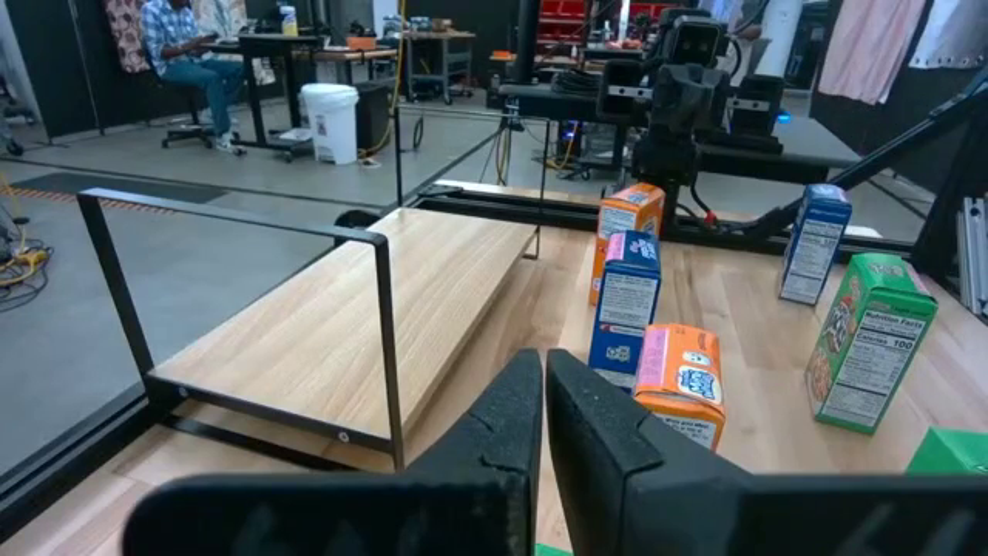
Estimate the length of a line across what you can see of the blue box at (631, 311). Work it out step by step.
Actual span ~ 4.1 cm
Edge pixels: (598, 305), (653, 315)
Span in the image = sqrt((653 - 598)**2 + (315 - 305)**2) = 56 px
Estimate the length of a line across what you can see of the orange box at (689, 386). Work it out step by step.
Actual span ~ 4.2 cm
Edge pixels: (635, 386), (721, 386)
Span in the image = 721 - 635 = 86 px
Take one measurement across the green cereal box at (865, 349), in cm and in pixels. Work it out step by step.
Actual span ~ 13.4 cm
Edge pixels: (834, 423), (904, 261)
Span in the image = sqrt((904 - 834)**2 + (423 - 261)**2) = 176 px
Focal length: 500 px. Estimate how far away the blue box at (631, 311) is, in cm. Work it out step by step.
Depth = focal length * actual span / span in the image = 500 * 4.1 / 56 = 36.6 cm
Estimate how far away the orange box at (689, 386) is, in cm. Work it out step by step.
Depth = focal length * actual span / span in the image = 500 * 4.2 / 86 = 24.4 cm
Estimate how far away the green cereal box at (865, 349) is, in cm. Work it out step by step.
Depth = focal length * actual span / span in the image = 500 * 13.4 / 176 = 38.1 cm
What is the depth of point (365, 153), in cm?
435.1
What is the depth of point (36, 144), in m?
4.298
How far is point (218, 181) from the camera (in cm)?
361.4
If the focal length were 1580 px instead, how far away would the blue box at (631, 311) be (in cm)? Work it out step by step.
Depth = focal length * actual span / span in the image = 1580 * 4.1 / 56 = 115.7 cm
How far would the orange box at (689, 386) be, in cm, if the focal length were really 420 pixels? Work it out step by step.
Depth = focal length * actual span / span in the image = 420 * 4.2 / 86 = 20.5 cm
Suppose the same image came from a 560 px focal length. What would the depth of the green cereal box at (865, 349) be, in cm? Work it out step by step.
Depth = focal length * actual span / span in the image = 560 * 13.4 / 176 = 42.6 cm
